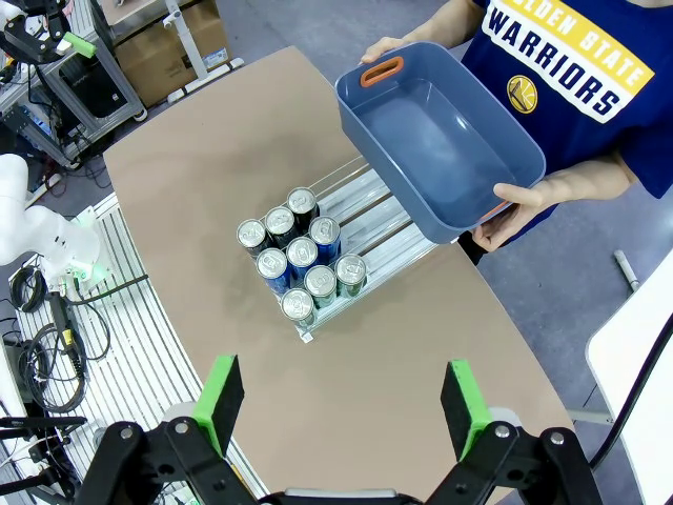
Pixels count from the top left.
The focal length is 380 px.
is the blue beverage can near (x=302, y=249) thinner than 0.025m across
(yes/no)
=> No
